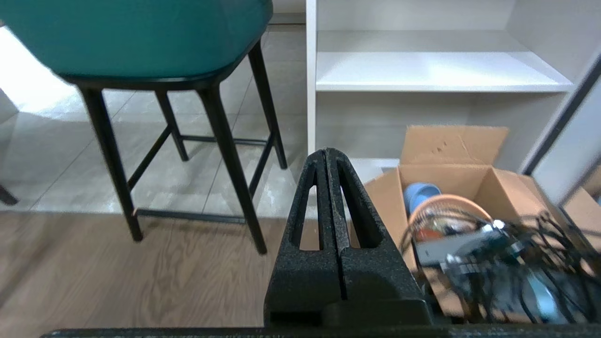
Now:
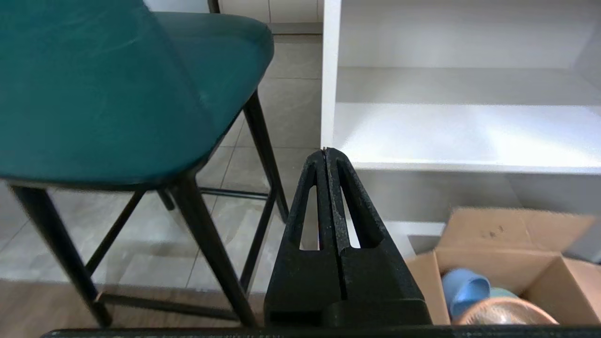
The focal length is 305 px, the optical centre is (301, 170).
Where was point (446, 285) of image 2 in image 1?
[406, 194]
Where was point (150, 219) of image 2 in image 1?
[169, 168]
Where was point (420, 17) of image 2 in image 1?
out of view
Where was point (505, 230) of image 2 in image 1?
[448, 145]
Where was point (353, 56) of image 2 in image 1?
[334, 21]
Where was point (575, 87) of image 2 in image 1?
[503, 40]
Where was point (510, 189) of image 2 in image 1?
hidden
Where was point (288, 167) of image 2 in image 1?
[284, 129]
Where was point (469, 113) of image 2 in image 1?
[419, 57]
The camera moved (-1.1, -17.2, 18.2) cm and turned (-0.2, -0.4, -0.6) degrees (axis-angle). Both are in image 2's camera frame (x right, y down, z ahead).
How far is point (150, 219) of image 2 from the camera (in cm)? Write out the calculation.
In image 1: (169, 168)
Lens distortion: small
Corrected for the turn = (169, 168) rotated by (0.2, 0.4, 0.6) degrees = (172, 166)
Shift in y = 166 − 219 = -53 px
Pixels from centre = 166 − 170 = -4 px
Depth = (focal length × move down − pixels from centre × move ahead) / shift = (305 × (-17.2) − (-4) × 18.2) / (-53) = (-5246 − (-72.8)) / (-53) = -5173.2 / (-53) = 97.6 cm
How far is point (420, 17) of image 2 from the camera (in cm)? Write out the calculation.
In image 1: out of view, so can't triangulate
Estimated depth ≈ 62.3 cm
